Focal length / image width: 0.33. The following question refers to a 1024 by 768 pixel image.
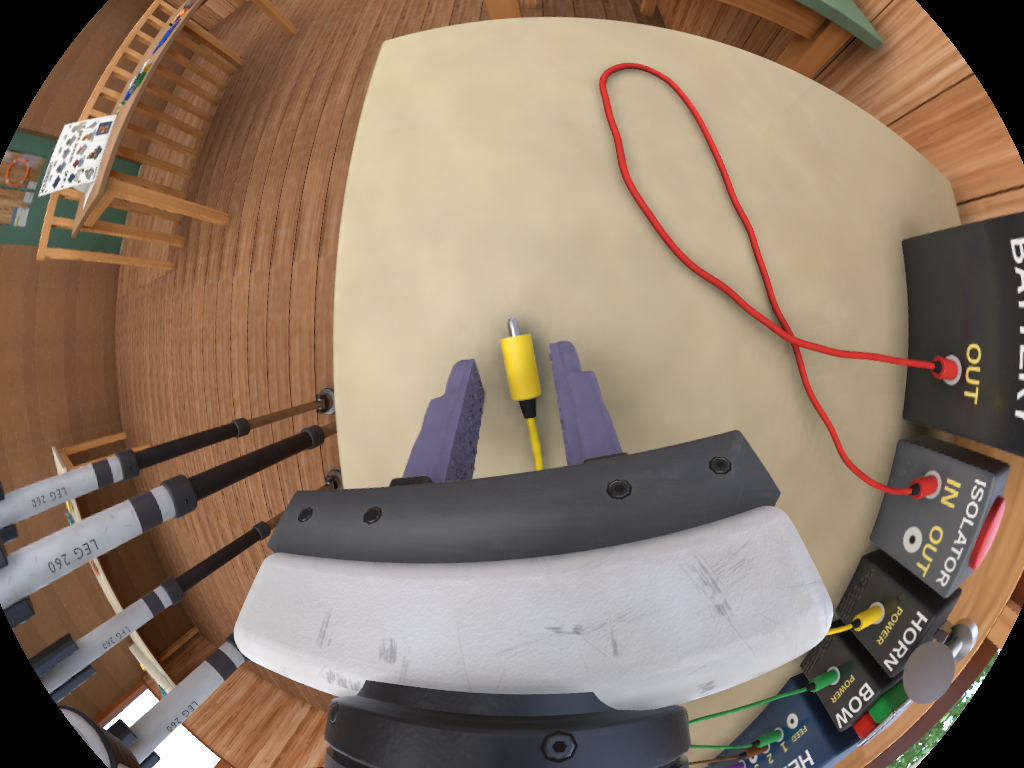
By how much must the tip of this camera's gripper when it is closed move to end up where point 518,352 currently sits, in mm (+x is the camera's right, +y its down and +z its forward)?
(1, -8, 2)

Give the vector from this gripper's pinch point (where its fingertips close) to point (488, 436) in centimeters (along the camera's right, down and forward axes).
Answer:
(-1.4, 3.4, 2.4)

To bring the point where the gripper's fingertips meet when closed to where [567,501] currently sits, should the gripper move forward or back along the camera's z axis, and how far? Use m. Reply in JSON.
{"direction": "back", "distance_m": 0.095}

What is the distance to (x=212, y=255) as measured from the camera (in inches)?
44.06

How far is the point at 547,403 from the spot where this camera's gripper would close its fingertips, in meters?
0.029

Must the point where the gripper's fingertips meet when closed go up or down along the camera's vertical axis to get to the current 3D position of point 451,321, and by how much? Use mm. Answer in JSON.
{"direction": "up", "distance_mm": 26}

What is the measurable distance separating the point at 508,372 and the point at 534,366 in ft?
0.041

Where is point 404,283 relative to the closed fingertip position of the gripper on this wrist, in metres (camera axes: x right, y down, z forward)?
(-0.061, -0.048, 0.019)

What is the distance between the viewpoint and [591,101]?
146 millimetres

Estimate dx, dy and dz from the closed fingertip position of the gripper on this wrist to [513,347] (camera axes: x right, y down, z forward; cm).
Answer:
(-0.1, -1.0, 0.2)

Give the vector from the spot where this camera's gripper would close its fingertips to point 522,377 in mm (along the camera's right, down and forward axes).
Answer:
(3, 4, 3)

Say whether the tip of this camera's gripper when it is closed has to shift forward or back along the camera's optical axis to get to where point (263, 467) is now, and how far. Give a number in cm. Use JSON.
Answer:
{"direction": "forward", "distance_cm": 32.1}

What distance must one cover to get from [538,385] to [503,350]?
0.024 m

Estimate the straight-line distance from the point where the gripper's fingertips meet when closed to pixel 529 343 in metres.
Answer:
0.015

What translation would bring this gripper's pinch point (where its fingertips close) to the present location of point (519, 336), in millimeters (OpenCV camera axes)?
(2, -15, 1)

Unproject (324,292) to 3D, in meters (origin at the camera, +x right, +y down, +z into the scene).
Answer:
(-0.683, -0.333, 1.062)

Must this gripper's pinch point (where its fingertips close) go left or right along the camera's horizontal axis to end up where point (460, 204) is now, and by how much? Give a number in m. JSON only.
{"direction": "left", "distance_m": 0.030}

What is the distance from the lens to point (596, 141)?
150mm

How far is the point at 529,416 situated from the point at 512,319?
47 mm

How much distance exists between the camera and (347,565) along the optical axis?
0.053 metres
